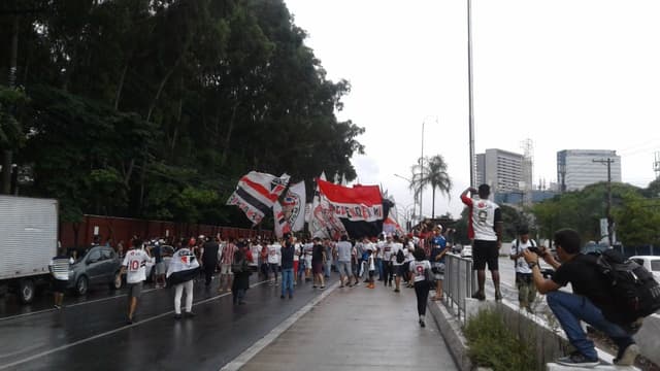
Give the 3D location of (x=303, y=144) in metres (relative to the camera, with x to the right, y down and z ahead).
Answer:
(-1.87, -2.89, 46.06)

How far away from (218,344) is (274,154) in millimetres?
36501

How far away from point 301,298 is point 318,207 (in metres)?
12.1

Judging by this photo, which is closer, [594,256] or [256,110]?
[594,256]

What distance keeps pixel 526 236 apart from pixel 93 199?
1760 cm

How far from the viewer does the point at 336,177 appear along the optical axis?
52406mm

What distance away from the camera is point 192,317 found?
14148 mm

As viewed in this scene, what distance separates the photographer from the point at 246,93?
4300 cm

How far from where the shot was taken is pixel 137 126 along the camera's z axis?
2541 cm

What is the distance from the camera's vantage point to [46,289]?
20891mm

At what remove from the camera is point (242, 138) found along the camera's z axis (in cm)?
4600

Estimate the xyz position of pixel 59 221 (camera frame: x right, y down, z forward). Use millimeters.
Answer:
(-9131, 1200, 21891)

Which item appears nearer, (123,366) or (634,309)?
(634,309)

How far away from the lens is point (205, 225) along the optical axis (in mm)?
44906

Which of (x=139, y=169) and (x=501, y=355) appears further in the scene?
(x=139, y=169)

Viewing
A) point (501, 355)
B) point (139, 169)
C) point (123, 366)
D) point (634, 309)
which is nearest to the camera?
point (634, 309)

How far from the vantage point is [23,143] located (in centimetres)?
1881

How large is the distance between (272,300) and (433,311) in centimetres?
561

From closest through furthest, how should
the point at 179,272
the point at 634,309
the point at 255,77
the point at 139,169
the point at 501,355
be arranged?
the point at 634,309 < the point at 501,355 < the point at 179,272 < the point at 139,169 < the point at 255,77

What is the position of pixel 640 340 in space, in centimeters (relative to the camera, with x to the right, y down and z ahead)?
(431, 215, 899)

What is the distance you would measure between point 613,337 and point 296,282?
20318mm

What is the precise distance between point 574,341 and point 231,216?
4616cm

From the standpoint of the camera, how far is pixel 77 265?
2022 cm
